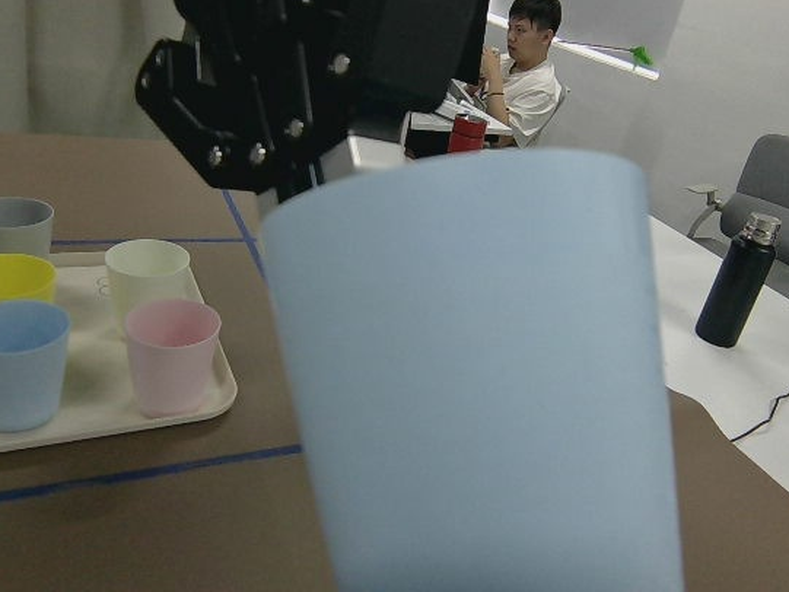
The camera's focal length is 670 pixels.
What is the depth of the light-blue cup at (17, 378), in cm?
53.0
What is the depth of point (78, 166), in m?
1.022
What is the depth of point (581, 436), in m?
0.120
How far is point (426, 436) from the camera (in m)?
0.119
